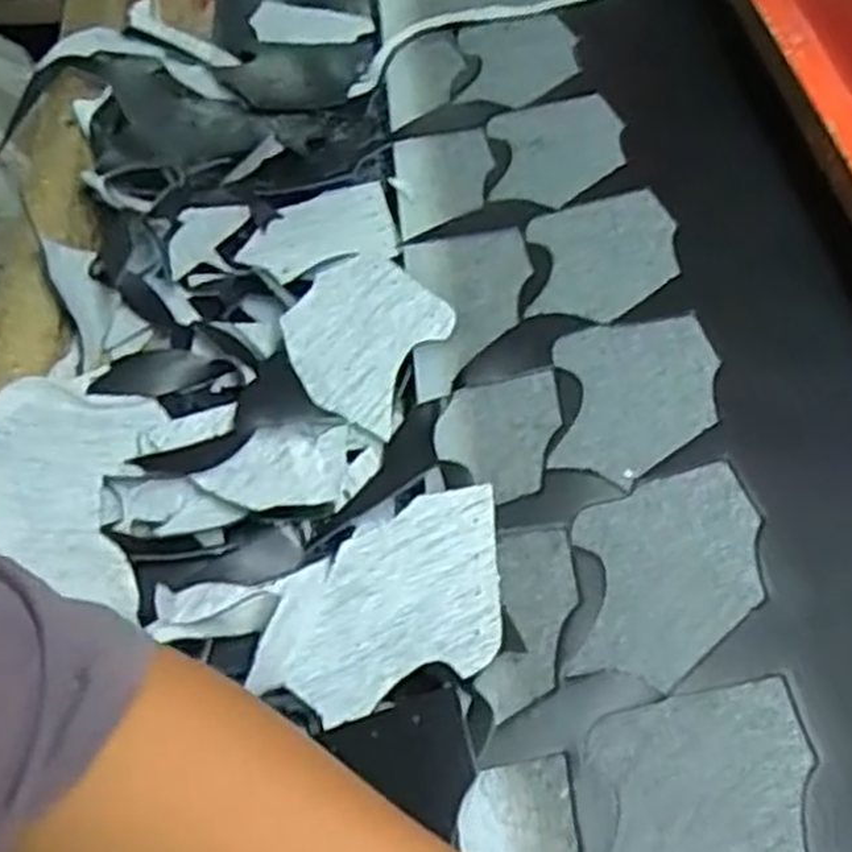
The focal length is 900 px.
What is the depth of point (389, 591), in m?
0.427
